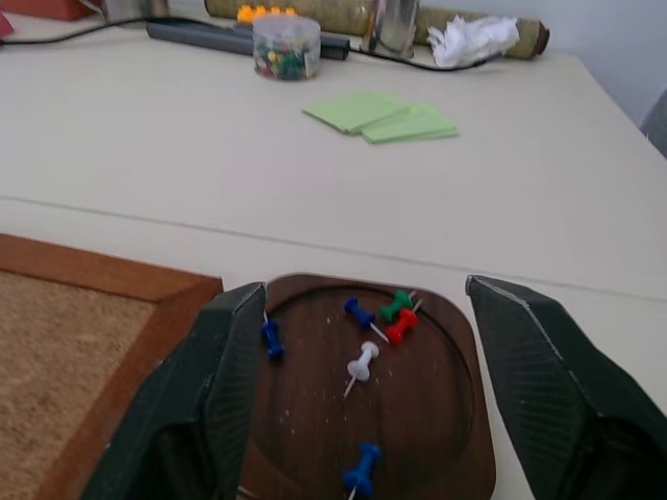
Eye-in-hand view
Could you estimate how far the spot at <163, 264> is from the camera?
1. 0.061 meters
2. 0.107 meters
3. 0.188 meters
3. 0.188 meters
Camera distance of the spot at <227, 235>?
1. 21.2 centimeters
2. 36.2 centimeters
1. 21.2 centimeters
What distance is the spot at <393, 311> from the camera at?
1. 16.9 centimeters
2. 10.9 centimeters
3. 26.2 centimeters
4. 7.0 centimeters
1. 16.9 centimeters
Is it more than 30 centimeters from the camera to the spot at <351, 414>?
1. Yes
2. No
2. No
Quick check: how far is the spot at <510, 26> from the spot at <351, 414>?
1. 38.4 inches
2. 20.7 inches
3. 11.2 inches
2. 20.7 inches
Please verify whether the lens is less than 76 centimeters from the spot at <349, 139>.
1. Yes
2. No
1. Yes
